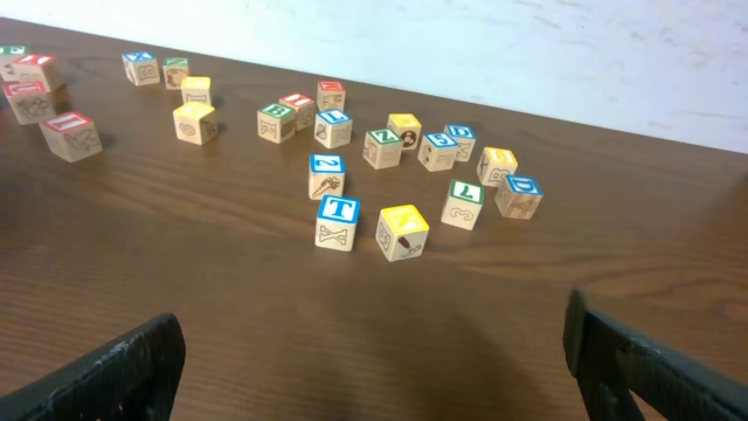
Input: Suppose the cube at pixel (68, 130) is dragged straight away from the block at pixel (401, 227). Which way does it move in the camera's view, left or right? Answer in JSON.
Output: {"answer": "left"}
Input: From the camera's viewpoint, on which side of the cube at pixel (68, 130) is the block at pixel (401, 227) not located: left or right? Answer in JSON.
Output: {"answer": "left"}
